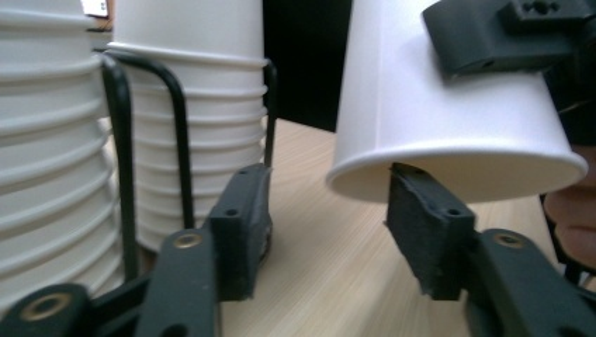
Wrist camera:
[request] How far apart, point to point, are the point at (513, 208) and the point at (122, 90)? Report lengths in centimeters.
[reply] 37.4 cm
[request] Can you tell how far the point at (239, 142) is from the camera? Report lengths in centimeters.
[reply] 17.4 cm
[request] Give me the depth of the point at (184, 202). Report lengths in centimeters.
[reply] 16.5 cm
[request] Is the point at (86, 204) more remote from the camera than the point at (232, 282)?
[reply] Yes
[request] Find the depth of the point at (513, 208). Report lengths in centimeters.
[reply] 32.7 cm
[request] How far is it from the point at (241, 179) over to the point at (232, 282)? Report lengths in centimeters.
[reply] 3.2 cm
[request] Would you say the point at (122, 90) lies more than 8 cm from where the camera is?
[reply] Yes
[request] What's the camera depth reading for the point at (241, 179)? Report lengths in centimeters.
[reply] 9.7 cm
